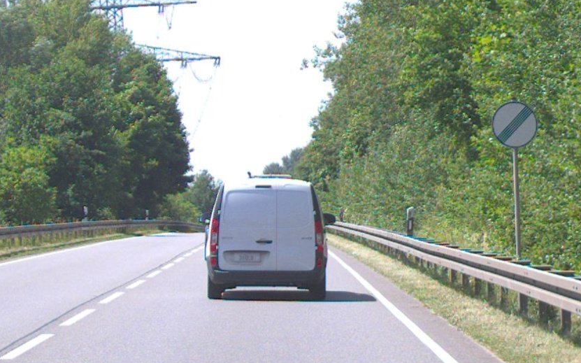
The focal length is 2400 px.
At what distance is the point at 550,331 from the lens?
25121mm

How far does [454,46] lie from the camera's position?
240ft

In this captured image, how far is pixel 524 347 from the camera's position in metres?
23.1

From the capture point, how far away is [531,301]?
28.6 meters

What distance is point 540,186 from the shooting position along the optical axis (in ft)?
136

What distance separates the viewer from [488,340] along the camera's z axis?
25.1 metres

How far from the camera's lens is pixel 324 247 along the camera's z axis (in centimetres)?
3375

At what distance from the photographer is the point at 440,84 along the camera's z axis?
72815 millimetres
